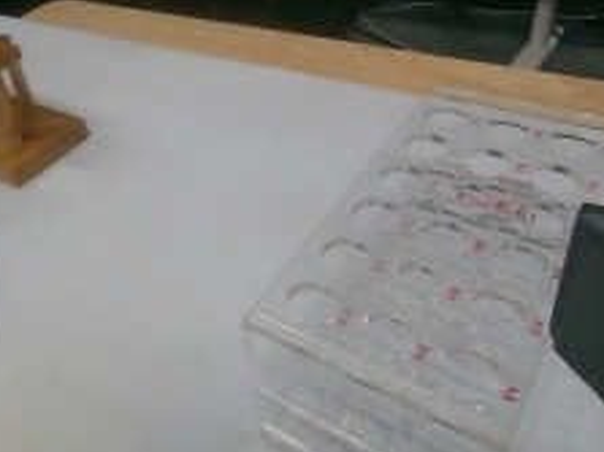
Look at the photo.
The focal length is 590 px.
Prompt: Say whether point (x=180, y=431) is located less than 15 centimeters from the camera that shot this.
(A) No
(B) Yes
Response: A

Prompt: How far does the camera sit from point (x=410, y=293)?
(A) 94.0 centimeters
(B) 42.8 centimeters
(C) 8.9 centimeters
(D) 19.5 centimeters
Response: D

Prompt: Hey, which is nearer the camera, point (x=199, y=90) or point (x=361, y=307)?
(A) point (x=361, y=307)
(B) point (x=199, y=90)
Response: A

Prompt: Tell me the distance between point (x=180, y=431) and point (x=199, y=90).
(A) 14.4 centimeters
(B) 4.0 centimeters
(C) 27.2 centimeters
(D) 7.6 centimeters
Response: C

